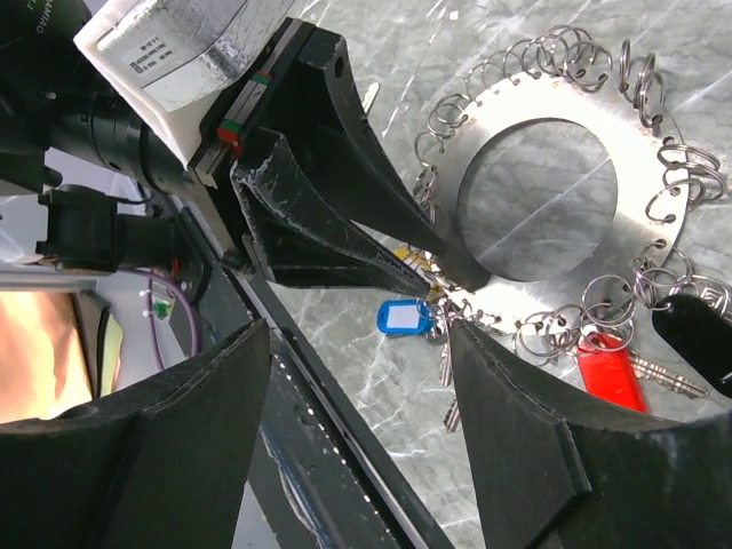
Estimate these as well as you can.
the disc at (646, 172) z distance from camera: 200 mm
depth reading for pixel (670, 178): 193 mm
pixel (627, 348) distance to camera: 202 mm
camera-to-pixel (182, 388) distance: 88 mm
camera-to-pixel (68, 129) distance: 186 mm
